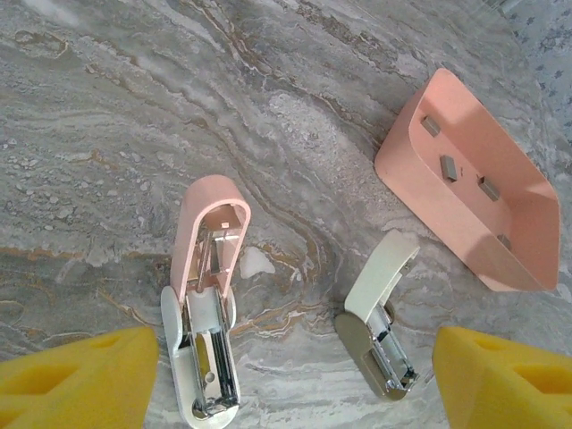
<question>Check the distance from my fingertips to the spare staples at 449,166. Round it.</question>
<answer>29 cm</answer>
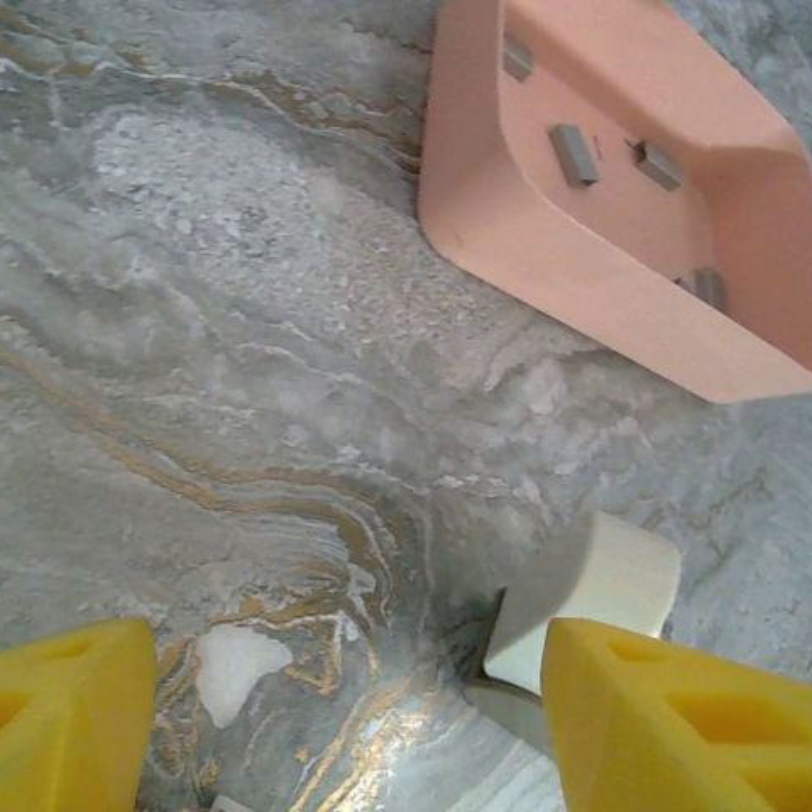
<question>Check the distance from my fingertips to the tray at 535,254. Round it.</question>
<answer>14 cm</answer>
